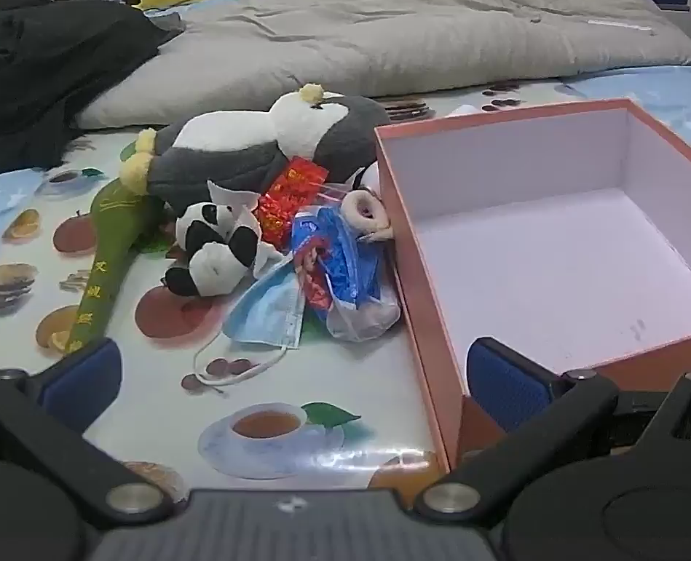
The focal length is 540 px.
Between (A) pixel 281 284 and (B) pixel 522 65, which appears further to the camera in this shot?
(B) pixel 522 65

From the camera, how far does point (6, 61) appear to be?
750 millimetres

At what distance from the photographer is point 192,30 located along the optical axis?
1140 mm

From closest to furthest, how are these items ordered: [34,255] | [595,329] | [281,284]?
[595,329], [281,284], [34,255]

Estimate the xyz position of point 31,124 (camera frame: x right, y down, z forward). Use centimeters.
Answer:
(-54.3, -26.2, 79.5)

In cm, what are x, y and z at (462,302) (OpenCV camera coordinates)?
(10.9, 2.2, 49.8)

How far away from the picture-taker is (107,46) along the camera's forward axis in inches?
34.92

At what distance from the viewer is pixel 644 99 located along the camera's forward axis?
76.7cm

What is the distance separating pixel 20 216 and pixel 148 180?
0.933 feet

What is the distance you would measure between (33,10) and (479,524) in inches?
47.58

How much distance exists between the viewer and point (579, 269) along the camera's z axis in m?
0.506

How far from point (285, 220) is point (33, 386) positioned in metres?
0.485

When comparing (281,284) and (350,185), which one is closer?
(281,284)

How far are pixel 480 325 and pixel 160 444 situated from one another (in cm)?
29.0

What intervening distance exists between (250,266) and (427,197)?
0.205 m

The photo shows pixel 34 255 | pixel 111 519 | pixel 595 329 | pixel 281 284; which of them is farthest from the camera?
pixel 34 255

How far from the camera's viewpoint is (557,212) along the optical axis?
0.576 meters

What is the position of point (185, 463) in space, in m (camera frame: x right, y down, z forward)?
(-0.121, 0.146, 0.394)

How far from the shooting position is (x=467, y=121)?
531 mm

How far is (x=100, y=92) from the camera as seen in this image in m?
0.863

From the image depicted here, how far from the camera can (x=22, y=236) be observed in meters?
0.649

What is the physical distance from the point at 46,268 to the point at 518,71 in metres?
0.772

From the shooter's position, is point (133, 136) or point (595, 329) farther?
point (133, 136)
